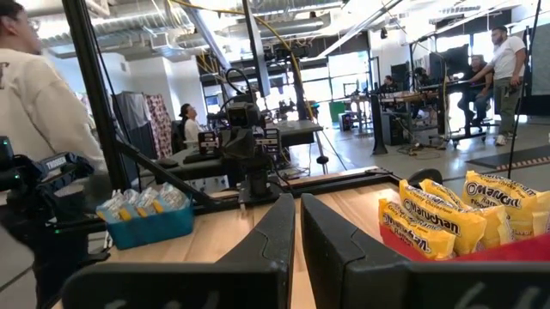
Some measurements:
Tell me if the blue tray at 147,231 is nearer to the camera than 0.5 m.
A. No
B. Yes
A

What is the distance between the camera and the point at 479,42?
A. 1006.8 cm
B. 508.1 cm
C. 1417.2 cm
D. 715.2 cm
B

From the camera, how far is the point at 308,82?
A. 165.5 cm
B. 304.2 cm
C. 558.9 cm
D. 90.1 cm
C

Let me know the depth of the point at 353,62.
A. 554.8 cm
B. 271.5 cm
A

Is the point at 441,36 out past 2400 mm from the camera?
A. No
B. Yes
B

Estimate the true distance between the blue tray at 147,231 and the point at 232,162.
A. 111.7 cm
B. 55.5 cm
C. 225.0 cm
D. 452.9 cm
B

